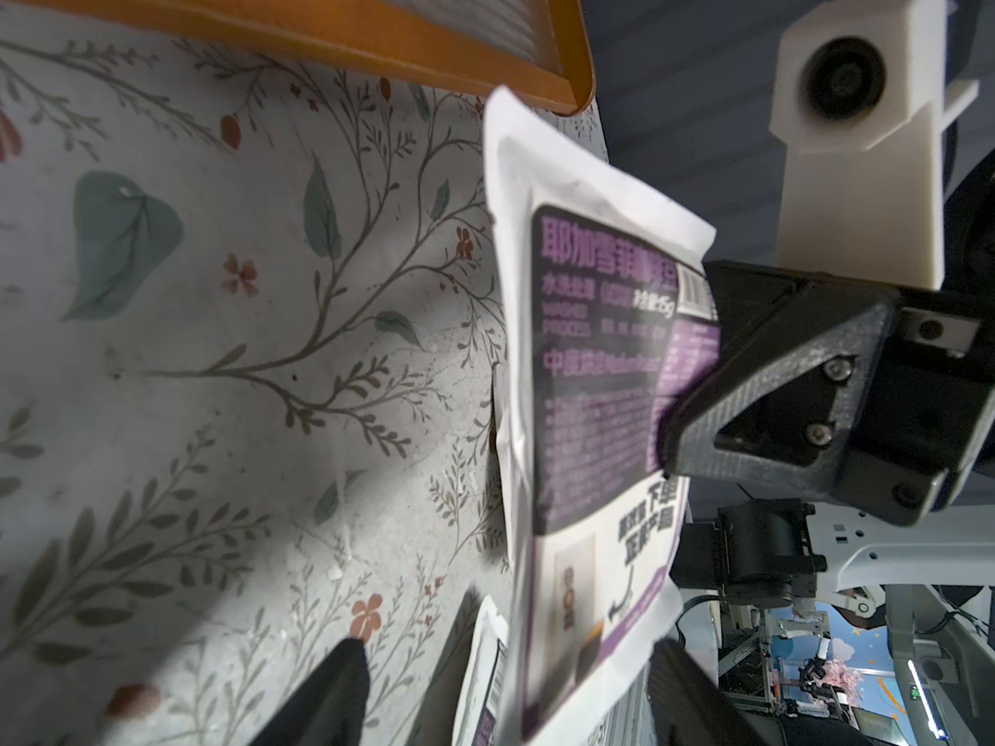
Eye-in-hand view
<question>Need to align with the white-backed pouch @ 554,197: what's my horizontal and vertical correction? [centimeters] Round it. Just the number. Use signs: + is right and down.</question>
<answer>[1, -8]</answer>
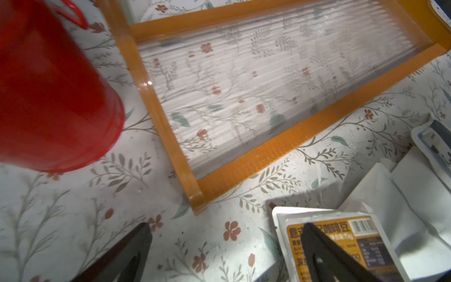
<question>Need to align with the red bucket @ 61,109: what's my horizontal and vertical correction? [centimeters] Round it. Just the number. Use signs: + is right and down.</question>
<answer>[-10, -6]</answer>
